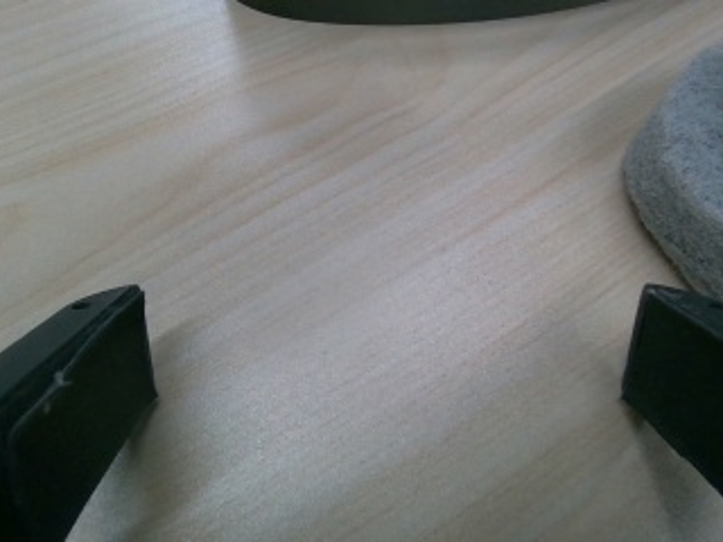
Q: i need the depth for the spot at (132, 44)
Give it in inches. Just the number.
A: 5.4
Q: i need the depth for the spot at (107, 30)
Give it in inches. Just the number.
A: 5.5
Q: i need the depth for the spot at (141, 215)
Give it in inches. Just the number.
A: 4.4
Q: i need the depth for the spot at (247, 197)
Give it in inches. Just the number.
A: 4.5
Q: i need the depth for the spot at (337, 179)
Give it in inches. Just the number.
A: 4.7
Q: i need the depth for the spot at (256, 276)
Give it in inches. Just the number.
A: 4.2
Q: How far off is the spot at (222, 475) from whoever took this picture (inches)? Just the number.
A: 3.4
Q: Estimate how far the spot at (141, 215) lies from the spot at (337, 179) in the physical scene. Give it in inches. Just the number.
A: 1.8
